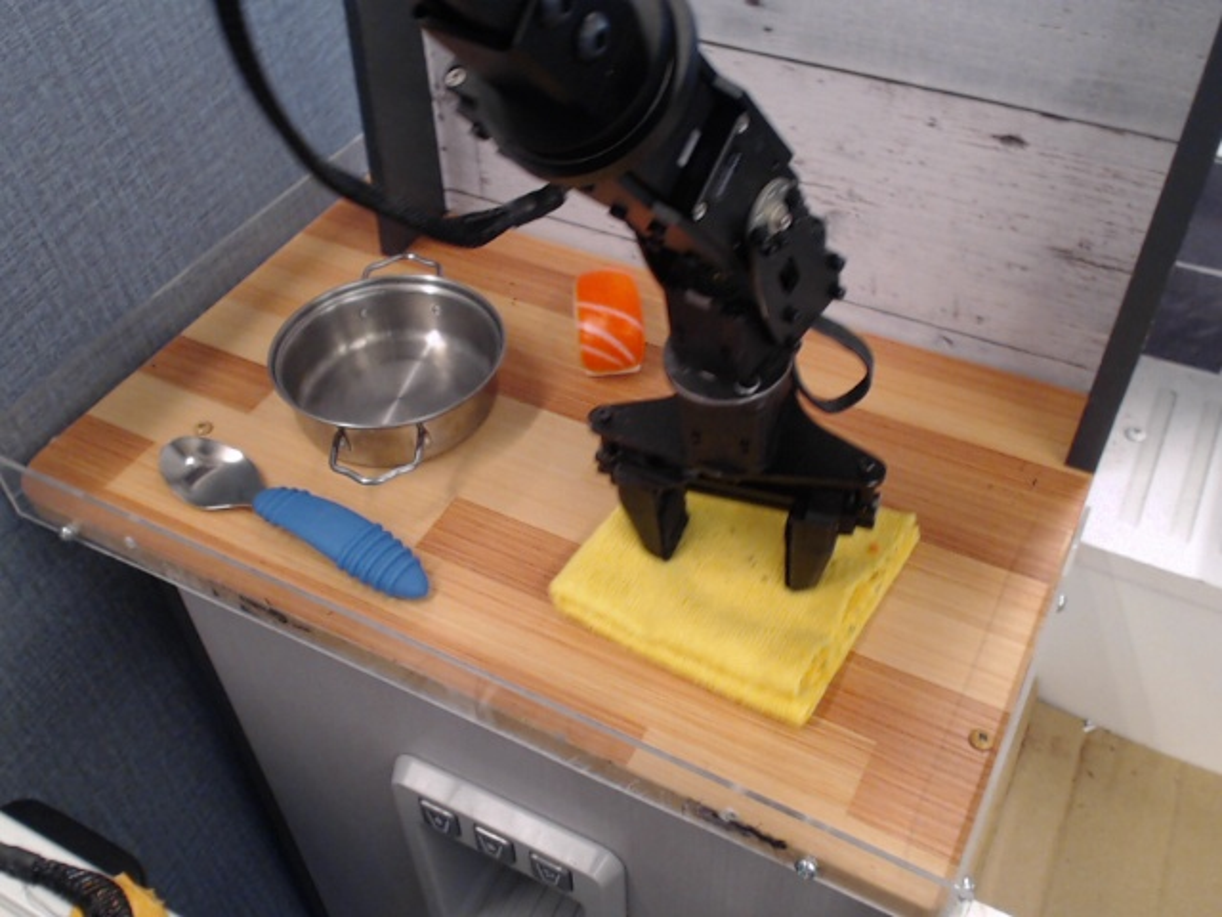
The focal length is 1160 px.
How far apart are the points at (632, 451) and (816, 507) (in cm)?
6.8
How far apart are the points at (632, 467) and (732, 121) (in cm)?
16.3
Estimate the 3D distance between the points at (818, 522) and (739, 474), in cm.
3.1
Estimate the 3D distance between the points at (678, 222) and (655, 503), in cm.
15.7
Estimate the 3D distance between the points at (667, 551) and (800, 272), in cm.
14.9
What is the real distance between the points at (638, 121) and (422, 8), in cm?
4.7
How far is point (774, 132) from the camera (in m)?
0.29
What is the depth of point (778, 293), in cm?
32.1
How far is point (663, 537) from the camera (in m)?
0.43
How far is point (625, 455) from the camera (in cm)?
41.5
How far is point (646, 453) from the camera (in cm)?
41.2
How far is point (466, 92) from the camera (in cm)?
26.3
